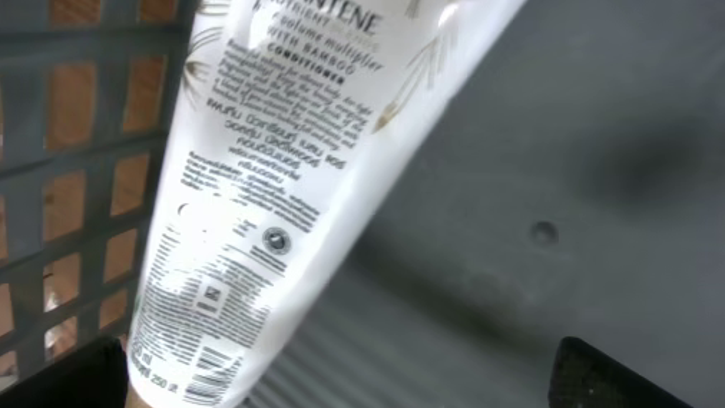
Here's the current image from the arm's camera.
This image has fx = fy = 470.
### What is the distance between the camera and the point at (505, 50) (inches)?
~4.5 inches

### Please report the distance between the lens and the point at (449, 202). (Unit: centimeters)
~13.5 centimeters

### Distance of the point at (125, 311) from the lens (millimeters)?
~193 millimeters

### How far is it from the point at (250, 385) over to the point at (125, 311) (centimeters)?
~7.4 centimeters

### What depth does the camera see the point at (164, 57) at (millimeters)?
~128 millimeters

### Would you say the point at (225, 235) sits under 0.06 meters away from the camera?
No

